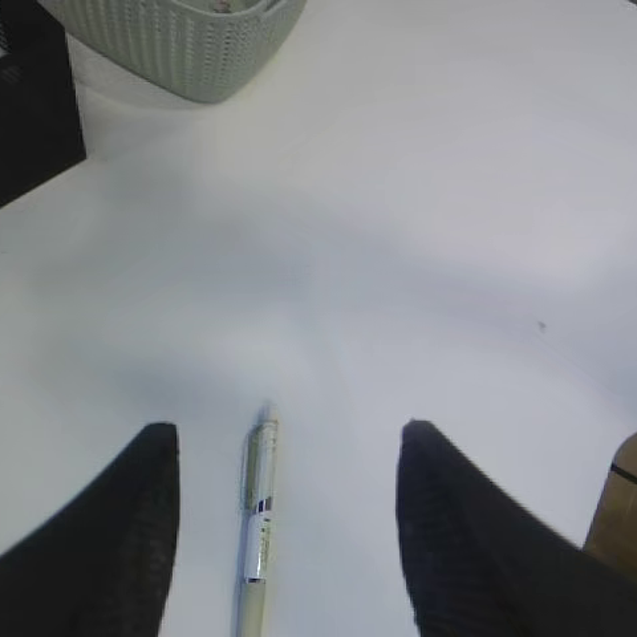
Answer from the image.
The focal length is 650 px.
Prompt: Hey, is the basket at (202, 53) at most 200 millimetres away from the gripper's fingertips if you measure in a straight line?
Response: No.

Prompt: With the basket at (202, 53) as the fixed target, is the pen at (264, 437) moved down or up in the image?
Response: Up.

Prompt: Gripper to the right of the pen at (264, 437)?
Response: Yes.

